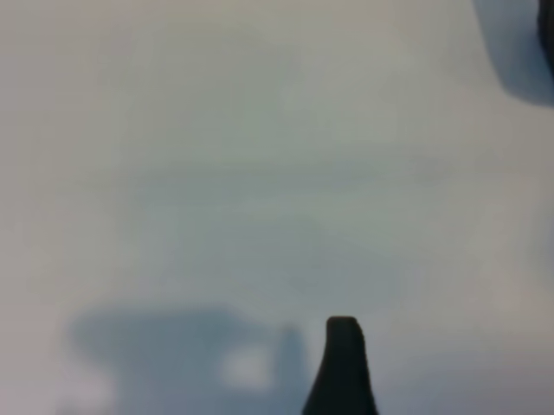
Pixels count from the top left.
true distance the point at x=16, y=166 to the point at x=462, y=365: 36.2 cm
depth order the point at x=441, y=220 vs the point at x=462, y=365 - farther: the point at x=441, y=220
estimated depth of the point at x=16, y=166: 36.0 cm
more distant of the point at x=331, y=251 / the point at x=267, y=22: the point at x=267, y=22
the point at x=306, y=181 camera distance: 36.2 cm
